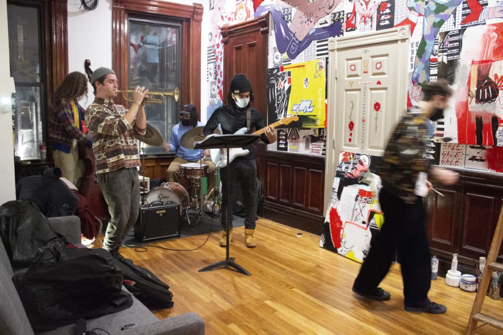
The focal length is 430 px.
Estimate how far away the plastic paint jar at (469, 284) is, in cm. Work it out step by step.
Opposite edges: (468, 274), (468, 292)
Real size: about 14.5 cm
Size in the image = 292 - 274 = 18 px
Distance from the camera = focal length * real size / size in the image = 430 * 14.5 / 18 = 346.4 cm
